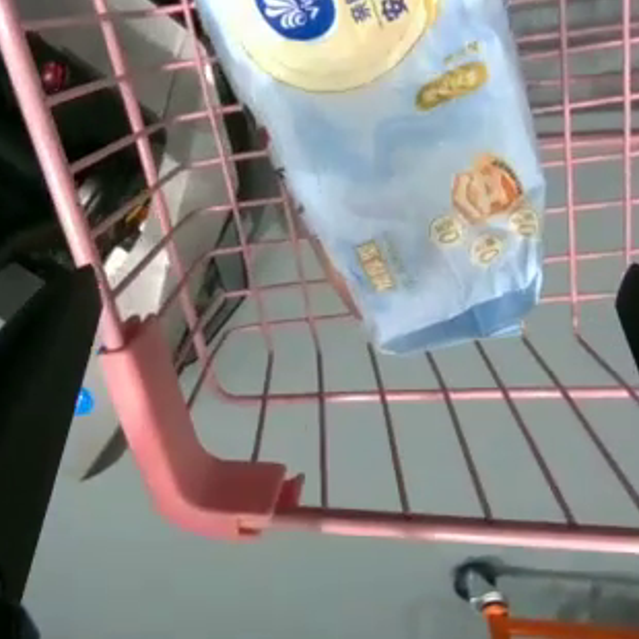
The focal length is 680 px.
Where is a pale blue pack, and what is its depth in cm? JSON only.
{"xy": [365, 128], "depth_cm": 20.8}
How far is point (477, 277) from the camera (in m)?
0.221
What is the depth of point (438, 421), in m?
1.054
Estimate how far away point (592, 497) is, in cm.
109.6
